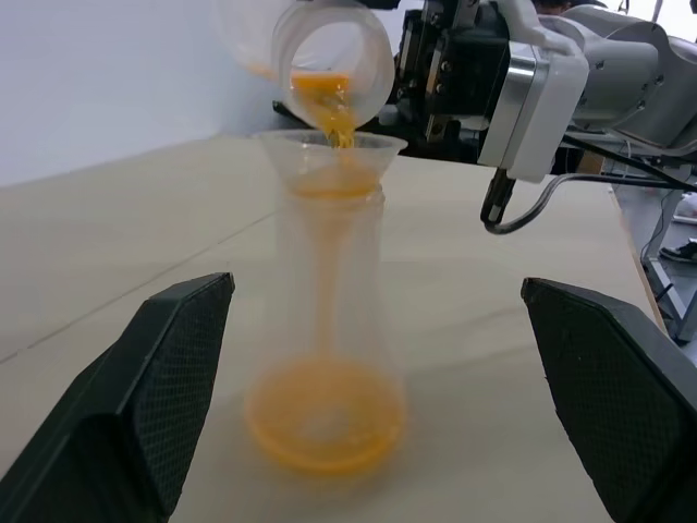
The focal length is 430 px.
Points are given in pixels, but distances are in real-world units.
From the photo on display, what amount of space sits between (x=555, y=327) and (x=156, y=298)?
0.08 meters

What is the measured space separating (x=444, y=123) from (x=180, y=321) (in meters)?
0.15

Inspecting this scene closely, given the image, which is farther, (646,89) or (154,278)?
(154,278)

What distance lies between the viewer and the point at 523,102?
166mm

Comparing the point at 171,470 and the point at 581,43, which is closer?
the point at 171,470

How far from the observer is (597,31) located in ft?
0.76

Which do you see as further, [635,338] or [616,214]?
[616,214]

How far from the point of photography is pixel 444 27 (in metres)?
0.18

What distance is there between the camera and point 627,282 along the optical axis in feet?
1.31

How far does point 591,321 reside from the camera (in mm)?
74

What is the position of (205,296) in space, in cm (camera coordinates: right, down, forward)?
(-2.8, 0.6, 8.3)

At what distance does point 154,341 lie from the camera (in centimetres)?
6.5

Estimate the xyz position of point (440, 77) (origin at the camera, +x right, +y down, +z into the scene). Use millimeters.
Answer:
(38, -76, 173)

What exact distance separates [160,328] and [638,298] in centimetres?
42.0

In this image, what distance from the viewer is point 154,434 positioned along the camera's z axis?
63 millimetres

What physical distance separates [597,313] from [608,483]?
28 mm

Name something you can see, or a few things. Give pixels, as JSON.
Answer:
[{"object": "funnel", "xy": [333, 159]}, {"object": "bottle", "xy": [327, 327]}]

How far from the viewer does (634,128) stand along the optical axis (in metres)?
0.25
